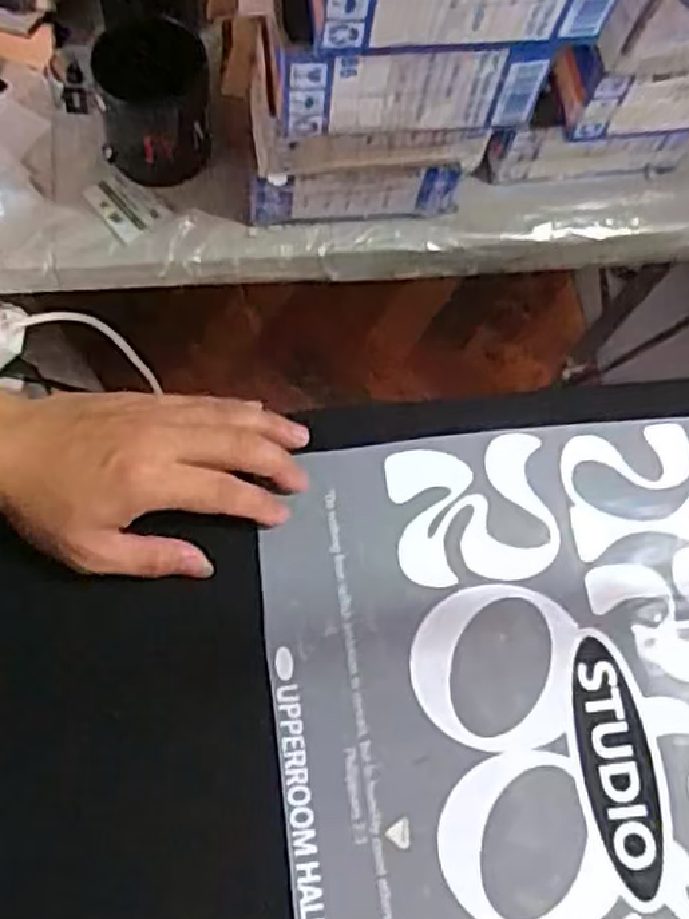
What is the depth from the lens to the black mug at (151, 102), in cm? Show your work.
Opposite edges: (150, 16), (150, 189)
Actual size across the line of sight ~ 12.9 cm
Size in pixels = 189 - 16 = 173 px
Focal length ~ 900 px
Depth = focal length * actual size / size in pixels = 900 * 12.9 / 173 = 67.1 cm
